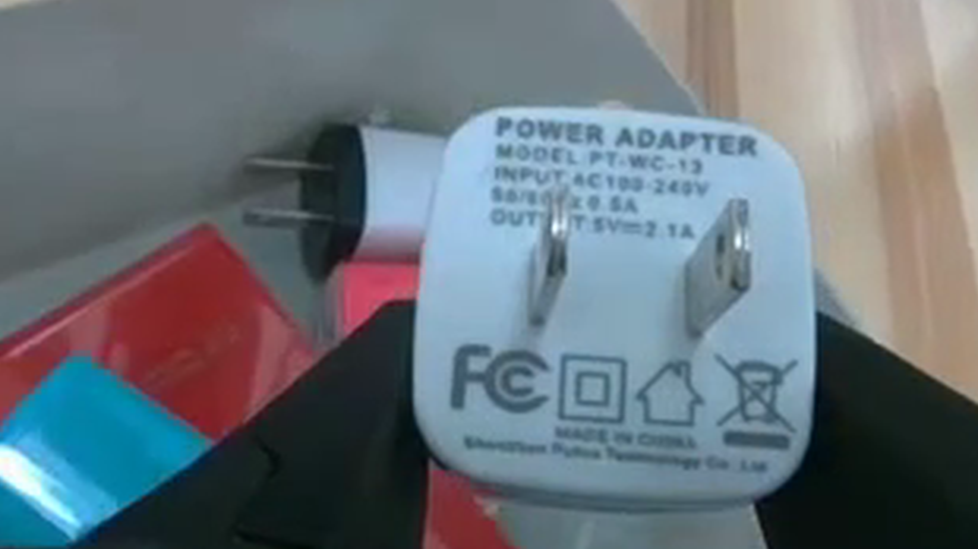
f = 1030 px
need width of the small white power adapter at pixel (616, 295)
Reply in plain English. Answer: Maybe 33 millimeters.
Out of the small white power adapter at pixel (616, 295) and the red charger at pixel (184, 326), which one is the farther away? Reply in plain English. Answer: Probably the red charger.
